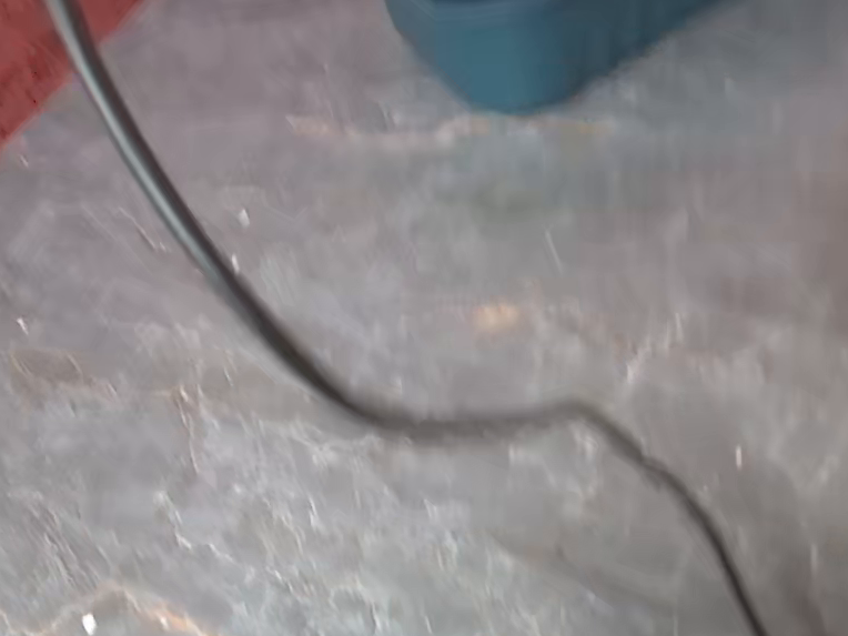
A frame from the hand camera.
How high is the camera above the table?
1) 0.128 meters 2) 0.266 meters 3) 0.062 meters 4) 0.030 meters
2

